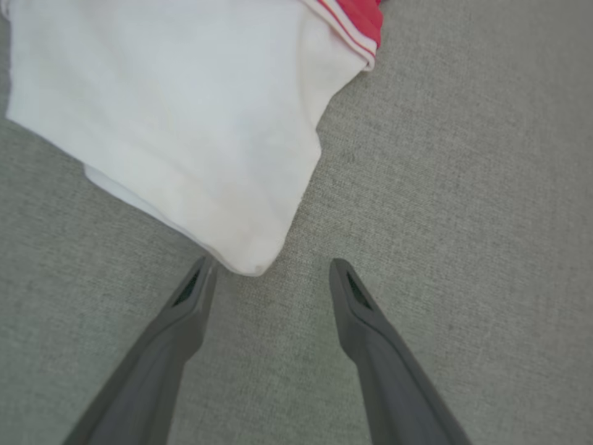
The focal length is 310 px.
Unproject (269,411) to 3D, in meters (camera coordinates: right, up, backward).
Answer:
(-0.010, -0.069, -0.109)

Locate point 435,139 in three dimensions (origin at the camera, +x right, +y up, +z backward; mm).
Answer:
(66, 40, -150)

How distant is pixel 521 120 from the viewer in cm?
17.3

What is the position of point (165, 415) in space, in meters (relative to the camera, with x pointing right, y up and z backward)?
(-0.029, -0.043, -0.064)

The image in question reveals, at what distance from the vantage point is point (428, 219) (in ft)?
0.46

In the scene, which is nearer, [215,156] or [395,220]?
[215,156]

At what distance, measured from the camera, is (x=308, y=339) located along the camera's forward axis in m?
0.12

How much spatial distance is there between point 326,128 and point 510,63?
0.13m

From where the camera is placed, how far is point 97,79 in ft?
0.32

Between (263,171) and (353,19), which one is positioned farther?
(353,19)

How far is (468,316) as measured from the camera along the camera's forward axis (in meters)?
0.14

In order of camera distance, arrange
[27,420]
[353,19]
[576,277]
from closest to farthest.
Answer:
[27,420] < [353,19] < [576,277]

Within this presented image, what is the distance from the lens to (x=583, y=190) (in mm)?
177

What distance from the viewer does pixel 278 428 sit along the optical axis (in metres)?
0.11

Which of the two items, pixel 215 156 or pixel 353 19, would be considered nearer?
pixel 215 156

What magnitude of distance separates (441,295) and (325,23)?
0.409ft

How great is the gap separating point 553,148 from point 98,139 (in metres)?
0.23

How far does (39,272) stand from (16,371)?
0.03m

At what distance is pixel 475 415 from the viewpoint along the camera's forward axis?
132mm

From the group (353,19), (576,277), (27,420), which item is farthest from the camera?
(576,277)

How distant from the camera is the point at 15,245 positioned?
0.09 m

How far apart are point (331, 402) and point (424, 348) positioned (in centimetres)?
4.5
